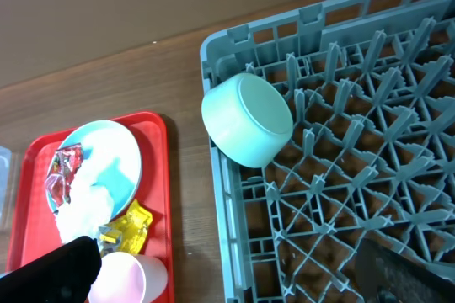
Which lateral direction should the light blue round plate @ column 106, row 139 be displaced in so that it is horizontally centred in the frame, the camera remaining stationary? right
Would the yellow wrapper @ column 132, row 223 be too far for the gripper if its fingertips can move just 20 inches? no
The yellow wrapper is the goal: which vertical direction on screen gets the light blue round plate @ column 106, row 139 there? down
